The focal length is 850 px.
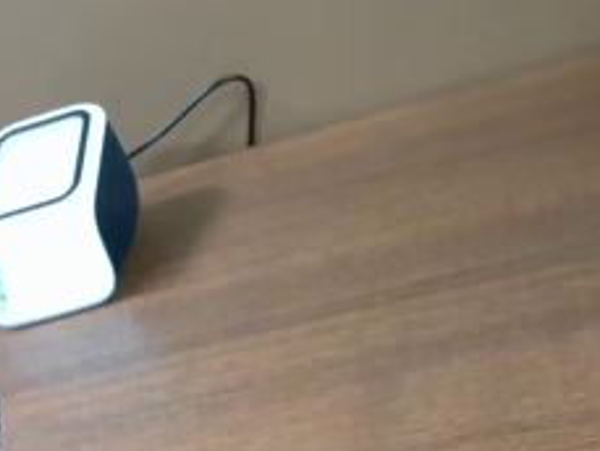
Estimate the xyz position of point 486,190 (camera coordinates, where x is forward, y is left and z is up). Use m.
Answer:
(0.490, -0.109, 0.021)

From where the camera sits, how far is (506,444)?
1.099 feet

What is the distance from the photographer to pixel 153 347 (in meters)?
0.48

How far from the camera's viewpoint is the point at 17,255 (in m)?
0.52

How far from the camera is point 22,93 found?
66.0cm

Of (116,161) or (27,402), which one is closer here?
(27,402)

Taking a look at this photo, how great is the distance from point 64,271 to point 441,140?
25.0cm

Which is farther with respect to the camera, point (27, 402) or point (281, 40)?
point (281, 40)

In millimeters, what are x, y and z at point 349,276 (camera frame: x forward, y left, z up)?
(468, -29, -27)

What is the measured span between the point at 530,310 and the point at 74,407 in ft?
0.78

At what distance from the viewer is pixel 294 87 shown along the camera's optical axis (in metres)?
0.64

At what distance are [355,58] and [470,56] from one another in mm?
86

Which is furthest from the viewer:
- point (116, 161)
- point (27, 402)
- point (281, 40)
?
point (281, 40)

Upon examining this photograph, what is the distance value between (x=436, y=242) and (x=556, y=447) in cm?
16.0

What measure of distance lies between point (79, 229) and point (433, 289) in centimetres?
21.3

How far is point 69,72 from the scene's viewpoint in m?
0.65

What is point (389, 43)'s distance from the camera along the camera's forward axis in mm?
613

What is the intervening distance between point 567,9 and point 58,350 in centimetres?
40.5

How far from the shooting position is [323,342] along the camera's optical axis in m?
0.43

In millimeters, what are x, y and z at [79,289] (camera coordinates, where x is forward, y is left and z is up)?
(531, 129, -36)

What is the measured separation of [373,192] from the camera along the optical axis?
21.14 inches

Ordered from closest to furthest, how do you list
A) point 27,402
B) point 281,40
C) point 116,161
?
1. point 27,402
2. point 116,161
3. point 281,40
